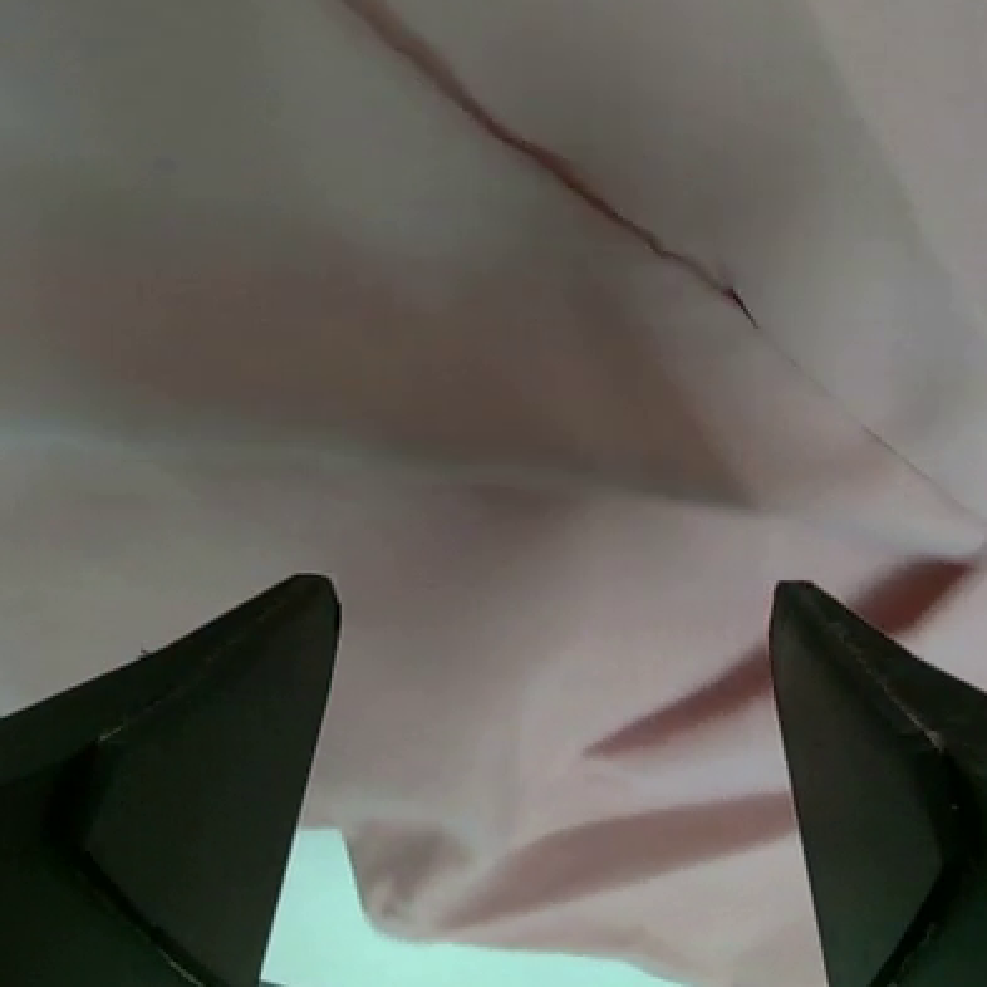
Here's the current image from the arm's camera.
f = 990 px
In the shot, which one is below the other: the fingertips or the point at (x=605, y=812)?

the point at (x=605, y=812)

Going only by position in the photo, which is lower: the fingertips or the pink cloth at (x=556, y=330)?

the fingertips

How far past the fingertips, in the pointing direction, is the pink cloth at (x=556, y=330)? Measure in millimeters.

27 millimeters

